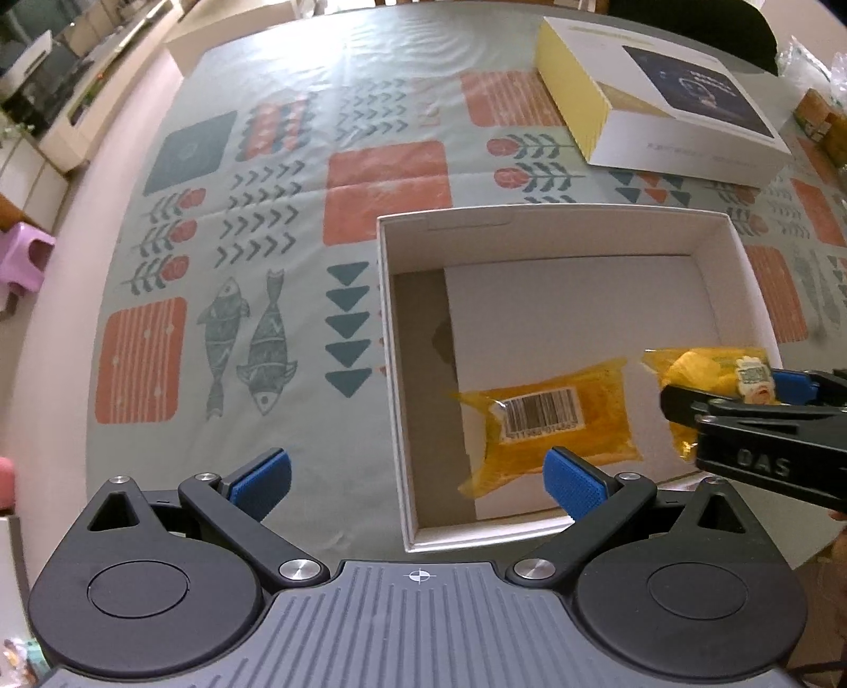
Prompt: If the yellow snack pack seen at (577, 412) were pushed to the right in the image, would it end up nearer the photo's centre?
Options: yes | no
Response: no

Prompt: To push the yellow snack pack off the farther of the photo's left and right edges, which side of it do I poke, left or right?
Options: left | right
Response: right

